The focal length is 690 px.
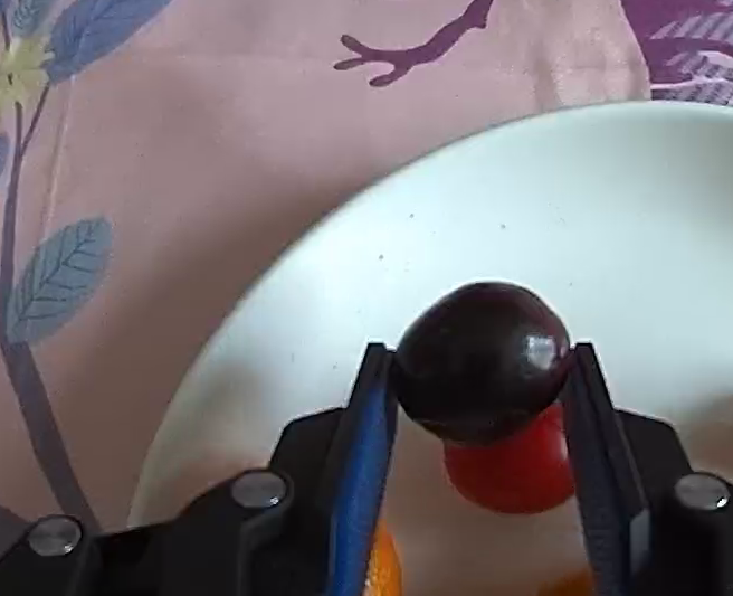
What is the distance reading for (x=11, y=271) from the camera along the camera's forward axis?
0.623ft

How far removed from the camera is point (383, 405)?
11.1 cm

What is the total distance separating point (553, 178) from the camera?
0.159m

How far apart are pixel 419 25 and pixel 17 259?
0.478 feet

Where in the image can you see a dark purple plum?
(483, 375)

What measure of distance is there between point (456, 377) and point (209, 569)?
0.170 ft

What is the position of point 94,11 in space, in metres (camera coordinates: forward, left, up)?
(0.215, 0.100, 0.096)

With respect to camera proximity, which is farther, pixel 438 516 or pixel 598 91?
pixel 598 91

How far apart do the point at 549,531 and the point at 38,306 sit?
5.92 inches

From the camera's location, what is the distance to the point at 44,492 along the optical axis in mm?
170

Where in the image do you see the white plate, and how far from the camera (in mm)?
[701, 194], 161 mm

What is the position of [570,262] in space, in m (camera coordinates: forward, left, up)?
(0.166, -0.051, 0.008)

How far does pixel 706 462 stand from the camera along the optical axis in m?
0.155

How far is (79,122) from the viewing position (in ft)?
0.661

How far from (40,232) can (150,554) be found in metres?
0.139

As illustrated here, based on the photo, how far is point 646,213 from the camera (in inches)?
6.43

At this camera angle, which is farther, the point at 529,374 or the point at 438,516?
the point at 438,516

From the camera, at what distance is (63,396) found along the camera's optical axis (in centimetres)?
17.7

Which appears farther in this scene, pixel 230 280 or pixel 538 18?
pixel 538 18

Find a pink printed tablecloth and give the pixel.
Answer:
[209, 15]
